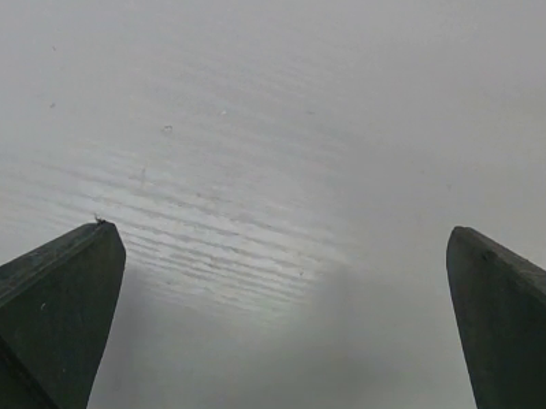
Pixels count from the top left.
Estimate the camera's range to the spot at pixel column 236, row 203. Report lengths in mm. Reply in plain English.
212 millimeters from the camera.
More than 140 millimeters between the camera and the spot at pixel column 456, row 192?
Yes
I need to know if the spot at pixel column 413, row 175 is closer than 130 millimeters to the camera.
No
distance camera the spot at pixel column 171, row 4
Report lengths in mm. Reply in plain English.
I'd say 222 millimeters.
